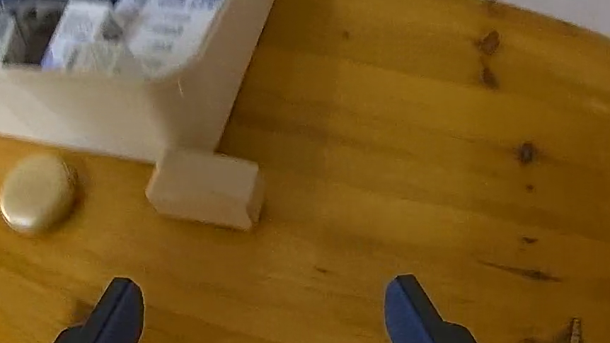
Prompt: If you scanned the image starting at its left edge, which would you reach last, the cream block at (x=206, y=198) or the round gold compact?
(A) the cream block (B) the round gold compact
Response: A

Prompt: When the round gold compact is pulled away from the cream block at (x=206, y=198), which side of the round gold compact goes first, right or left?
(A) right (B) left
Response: B

